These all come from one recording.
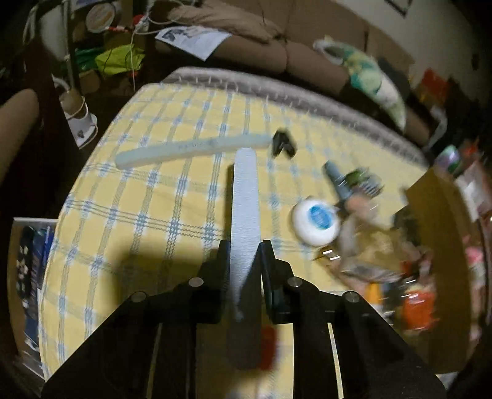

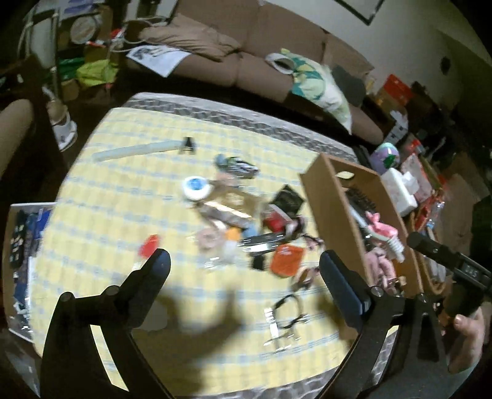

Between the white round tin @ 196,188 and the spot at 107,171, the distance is 0.16 meters.
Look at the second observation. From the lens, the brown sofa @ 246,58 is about 0.94 meters away.
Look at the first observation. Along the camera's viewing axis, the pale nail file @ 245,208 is 0.13 meters out.
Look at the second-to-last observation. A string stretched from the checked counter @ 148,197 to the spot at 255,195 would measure 0.09 meters.
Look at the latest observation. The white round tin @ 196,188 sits 0.29 meters from the camera.
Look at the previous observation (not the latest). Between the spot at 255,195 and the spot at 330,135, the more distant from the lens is the spot at 330,135.
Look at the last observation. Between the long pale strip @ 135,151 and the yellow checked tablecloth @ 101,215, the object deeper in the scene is the long pale strip.
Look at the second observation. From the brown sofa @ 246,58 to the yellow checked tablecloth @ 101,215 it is 1.16 meters.
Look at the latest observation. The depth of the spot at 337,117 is 0.93 meters.
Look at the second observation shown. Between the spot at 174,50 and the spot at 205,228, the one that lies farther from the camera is the spot at 174,50.
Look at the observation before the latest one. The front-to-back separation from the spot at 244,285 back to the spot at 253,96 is 0.18 meters.
